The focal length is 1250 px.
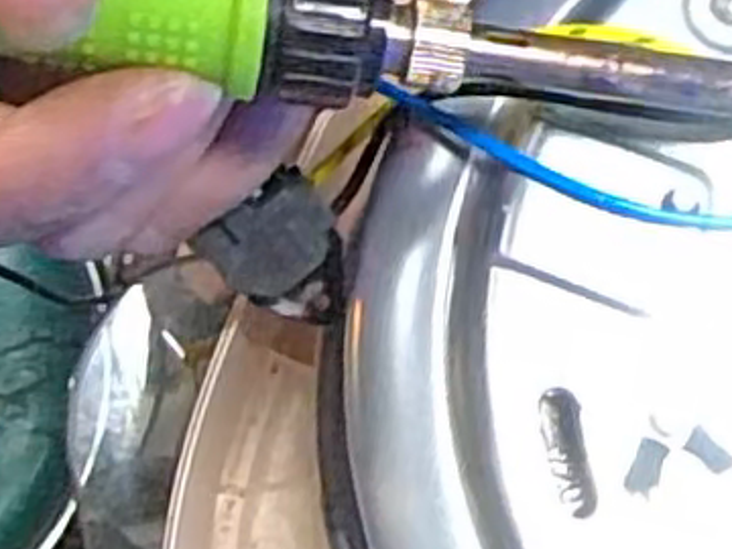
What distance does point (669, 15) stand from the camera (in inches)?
8.16

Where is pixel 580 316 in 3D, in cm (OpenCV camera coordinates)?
(3.4, 0.7, 19.6)

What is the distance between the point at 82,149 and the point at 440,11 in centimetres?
5.2

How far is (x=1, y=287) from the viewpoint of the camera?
2.224 ft

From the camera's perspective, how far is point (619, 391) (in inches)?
7.61

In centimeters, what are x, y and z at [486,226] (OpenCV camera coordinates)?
(1.9, -0.8, 20.2)

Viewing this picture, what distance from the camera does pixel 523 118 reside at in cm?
20.6

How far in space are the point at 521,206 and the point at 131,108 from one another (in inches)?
2.66

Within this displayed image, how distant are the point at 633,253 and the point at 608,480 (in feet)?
0.118

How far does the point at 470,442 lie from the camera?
197 mm

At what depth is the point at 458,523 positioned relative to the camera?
211mm

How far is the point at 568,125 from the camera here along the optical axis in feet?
0.667

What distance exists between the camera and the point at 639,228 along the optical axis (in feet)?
0.651

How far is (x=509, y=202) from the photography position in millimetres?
201

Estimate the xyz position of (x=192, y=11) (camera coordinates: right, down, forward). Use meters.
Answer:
(-0.023, -0.034, 0.164)
